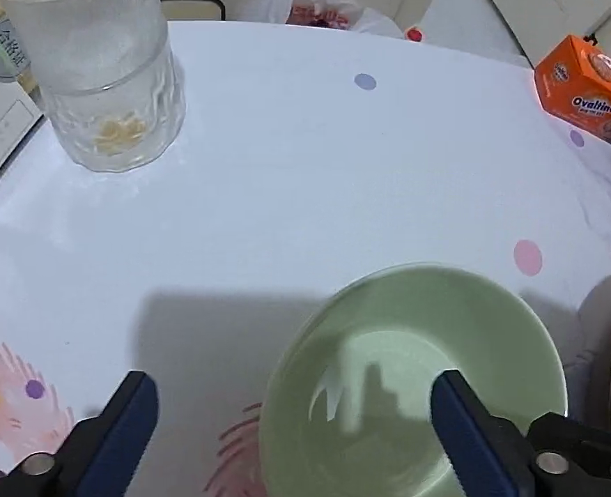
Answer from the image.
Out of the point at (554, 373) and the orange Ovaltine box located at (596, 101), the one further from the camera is the orange Ovaltine box located at (596, 101).
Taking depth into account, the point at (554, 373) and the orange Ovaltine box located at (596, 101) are 25 centimeters apart.
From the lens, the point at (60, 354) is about 18 centimeters away.
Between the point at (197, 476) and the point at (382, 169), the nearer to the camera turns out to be the point at (197, 476).
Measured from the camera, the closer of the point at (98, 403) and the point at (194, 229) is the point at (98, 403).
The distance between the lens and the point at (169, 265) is 21 centimeters.
